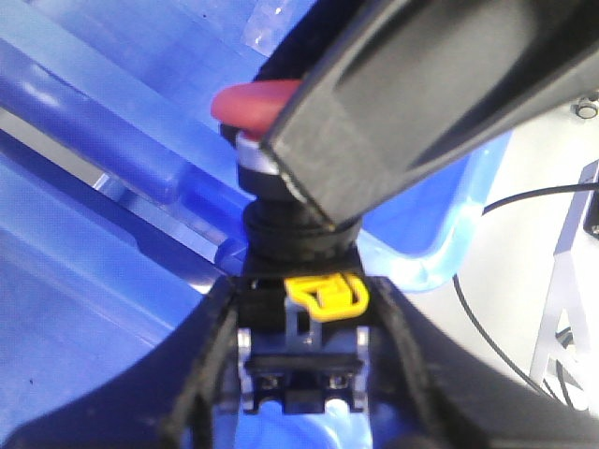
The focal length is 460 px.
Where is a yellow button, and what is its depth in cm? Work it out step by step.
Pixel: (331, 296)
Opposite edges: (294, 301), (368, 293)
Size in pixels = sqrt((368 - 294)^2 + (301 - 293)^2) = 74 px
Physical size ≈ 1.7 cm
Depth = focal length * physical size / size in pixels = 460 * 1.7 / 74 = 10.6 cm
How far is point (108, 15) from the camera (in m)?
0.324
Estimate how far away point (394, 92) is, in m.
0.107
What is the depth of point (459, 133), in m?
0.117
